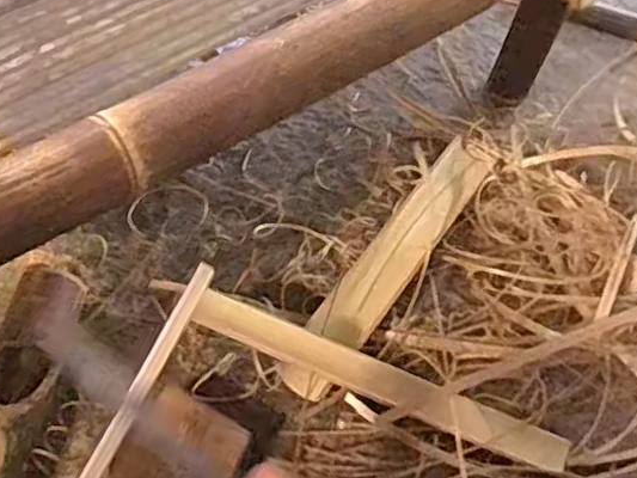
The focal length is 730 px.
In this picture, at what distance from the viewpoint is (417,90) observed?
1.153 m

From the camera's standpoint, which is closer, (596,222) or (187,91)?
(187,91)

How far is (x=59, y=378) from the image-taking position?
2.719 ft

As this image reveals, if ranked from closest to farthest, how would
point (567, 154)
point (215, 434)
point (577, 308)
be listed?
point (215, 434)
point (577, 308)
point (567, 154)

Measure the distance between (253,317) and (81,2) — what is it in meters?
0.396

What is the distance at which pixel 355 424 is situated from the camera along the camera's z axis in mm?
866

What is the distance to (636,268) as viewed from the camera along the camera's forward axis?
0.941m

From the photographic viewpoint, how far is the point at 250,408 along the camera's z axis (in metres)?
0.858

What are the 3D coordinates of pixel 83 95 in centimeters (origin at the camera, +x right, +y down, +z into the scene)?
(-21.0, -12.8, 63.6)

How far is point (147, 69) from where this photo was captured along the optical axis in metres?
0.661

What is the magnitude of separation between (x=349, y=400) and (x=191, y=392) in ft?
0.609

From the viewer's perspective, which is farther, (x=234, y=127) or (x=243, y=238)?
(x=243, y=238)

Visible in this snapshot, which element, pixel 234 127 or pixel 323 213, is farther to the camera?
pixel 323 213

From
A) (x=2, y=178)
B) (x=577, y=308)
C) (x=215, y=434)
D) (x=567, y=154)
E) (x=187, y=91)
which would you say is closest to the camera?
(x=2, y=178)

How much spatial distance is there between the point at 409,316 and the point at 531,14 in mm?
471

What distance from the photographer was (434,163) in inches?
40.65

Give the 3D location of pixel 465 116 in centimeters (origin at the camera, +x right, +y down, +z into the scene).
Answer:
(22.3, -18.6, 111.3)

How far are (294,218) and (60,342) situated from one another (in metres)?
0.342

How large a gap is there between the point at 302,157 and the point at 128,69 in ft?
1.446

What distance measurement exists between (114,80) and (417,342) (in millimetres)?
478

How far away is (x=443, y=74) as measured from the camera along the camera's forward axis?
3.849 feet

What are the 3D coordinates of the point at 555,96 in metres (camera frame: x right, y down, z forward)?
(0.377, -0.229, 1.176)

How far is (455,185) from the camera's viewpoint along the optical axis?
1035 millimetres
